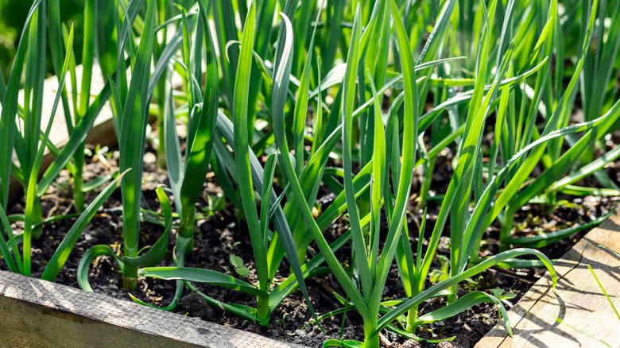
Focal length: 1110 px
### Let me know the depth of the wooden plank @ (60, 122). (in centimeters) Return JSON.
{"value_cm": 227.8}

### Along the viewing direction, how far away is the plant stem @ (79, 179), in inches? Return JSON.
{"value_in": 80.7}

